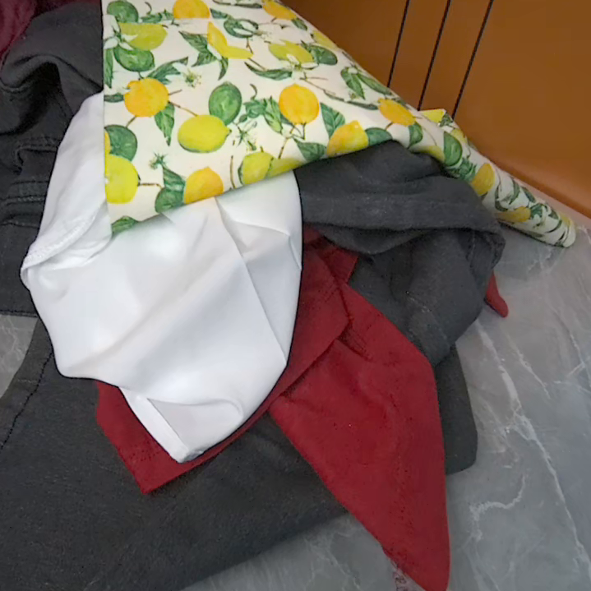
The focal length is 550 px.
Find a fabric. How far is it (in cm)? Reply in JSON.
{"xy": [163, 309], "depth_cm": 27.4}
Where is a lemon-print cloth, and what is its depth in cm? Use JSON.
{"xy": [235, 93], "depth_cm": 28.6}
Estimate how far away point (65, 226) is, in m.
0.285
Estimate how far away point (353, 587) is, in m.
0.267
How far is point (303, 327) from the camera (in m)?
0.303
